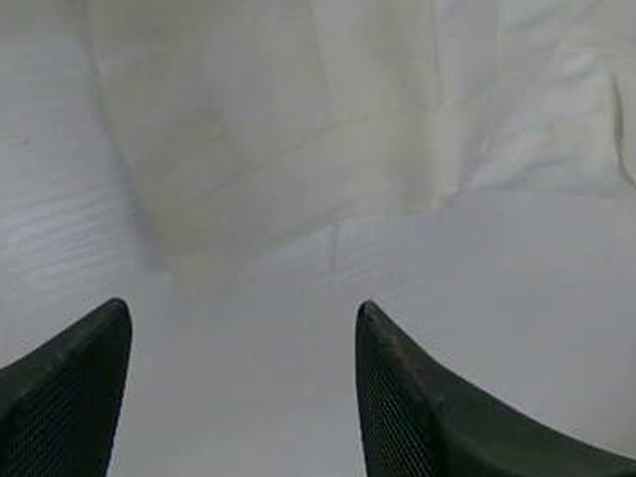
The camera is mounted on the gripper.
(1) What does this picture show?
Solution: Two dark, textured gripper fingers point toward a creased, off-white piece of cloth-like material lying on a pale surface.
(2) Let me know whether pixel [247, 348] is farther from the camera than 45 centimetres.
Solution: No
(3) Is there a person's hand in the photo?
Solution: No, there is no hand in view.
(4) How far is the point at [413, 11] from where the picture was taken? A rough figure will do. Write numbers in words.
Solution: Twenty-four centimetres
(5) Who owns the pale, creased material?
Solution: The photo can't tell me that.
